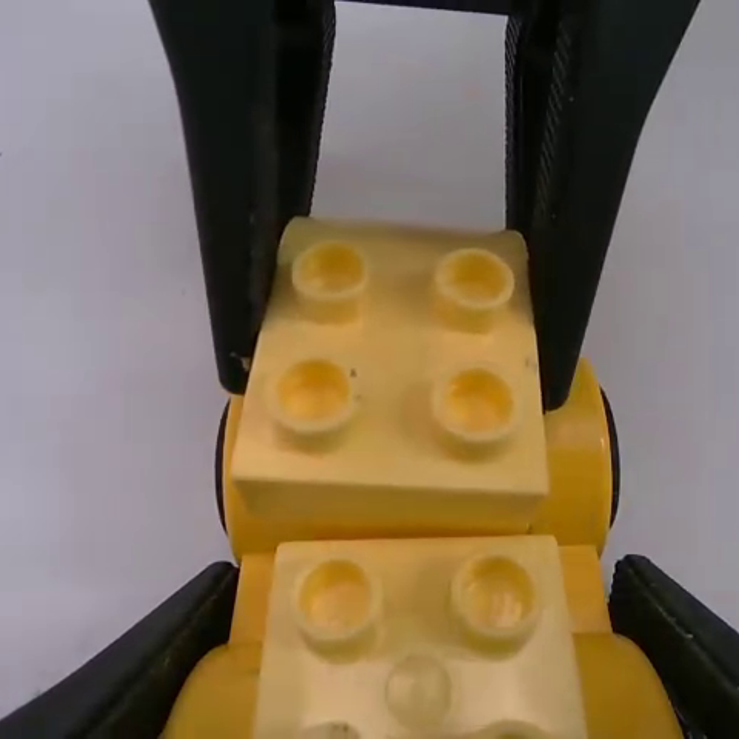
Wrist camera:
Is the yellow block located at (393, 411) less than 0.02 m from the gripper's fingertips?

no

